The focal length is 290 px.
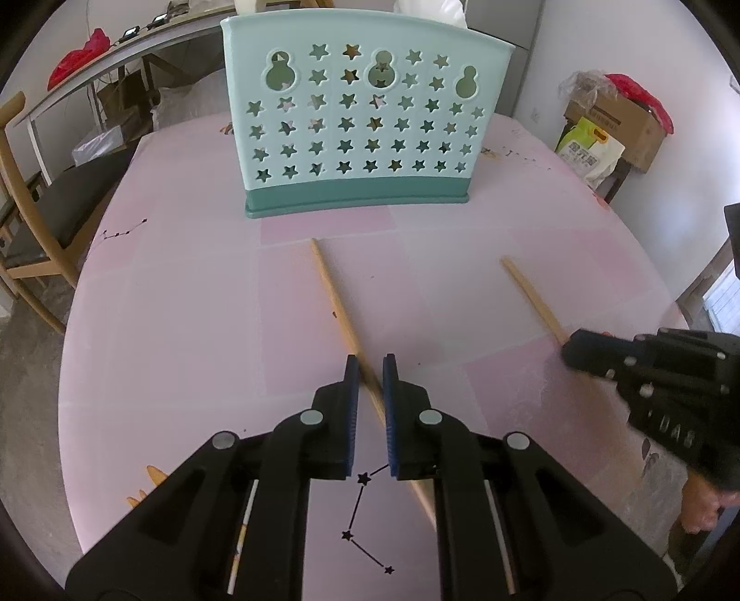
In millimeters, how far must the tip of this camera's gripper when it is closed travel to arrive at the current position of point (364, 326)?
24

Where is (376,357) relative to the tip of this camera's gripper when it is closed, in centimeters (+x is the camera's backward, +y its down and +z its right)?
(-0.6, -0.4, 0.3)

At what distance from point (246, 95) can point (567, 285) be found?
0.256 metres

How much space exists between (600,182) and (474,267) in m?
1.221

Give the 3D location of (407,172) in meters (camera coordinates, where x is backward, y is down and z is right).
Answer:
(-0.194, -0.089, 0.026)

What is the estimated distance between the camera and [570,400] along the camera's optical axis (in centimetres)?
12.7

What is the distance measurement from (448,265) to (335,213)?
0.288 feet

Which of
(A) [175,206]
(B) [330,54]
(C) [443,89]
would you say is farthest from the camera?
(A) [175,206]

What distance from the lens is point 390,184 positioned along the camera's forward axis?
0.655 feet

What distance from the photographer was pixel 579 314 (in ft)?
0.550

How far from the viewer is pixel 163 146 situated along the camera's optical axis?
0.276m

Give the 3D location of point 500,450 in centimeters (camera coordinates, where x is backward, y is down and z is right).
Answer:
(-6.8, 4.6, 3.8)

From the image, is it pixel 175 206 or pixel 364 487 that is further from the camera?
pixel 175 206

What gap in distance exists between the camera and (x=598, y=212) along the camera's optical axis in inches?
10.79

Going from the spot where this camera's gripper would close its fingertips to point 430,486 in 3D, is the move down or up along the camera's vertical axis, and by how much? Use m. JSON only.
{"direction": "down", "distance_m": 0.048}

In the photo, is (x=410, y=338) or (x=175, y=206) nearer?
(x=410, y=338)

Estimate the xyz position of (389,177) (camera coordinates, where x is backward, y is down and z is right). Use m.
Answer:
(-0.195, -0.085, 0.013)

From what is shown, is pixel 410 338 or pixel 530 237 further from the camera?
pixel 530 237

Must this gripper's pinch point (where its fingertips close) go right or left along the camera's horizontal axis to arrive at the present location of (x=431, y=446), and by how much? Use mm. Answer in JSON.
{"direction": "right", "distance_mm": 17}

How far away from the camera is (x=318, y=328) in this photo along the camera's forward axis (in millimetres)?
142

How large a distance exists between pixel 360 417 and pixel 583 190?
413mm

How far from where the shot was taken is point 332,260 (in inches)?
6.75

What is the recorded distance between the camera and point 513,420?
0.121m

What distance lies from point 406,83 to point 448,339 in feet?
0.504

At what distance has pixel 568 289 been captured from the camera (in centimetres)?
18.2

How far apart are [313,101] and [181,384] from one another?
171mm

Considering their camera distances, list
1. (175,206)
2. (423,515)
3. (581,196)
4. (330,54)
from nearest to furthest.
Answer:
(423,515)
(330,54)
(175,206)
(581,196)
